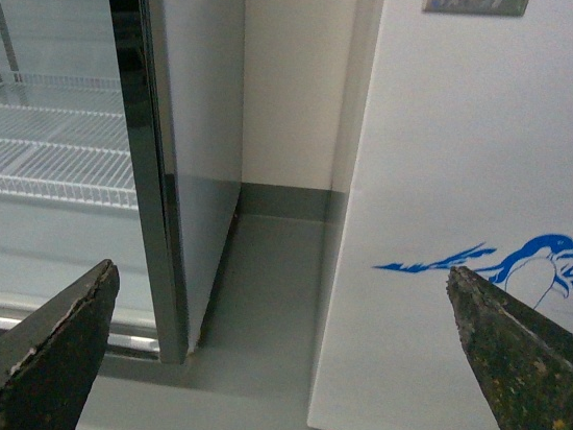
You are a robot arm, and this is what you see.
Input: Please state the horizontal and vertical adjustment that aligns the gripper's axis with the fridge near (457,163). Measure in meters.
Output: right by 0.174 m, down by 0.088 m
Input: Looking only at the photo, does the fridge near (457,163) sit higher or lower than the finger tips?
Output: higher
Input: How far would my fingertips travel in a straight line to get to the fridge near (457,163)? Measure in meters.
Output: 0.310 m
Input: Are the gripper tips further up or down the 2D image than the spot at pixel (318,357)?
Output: up
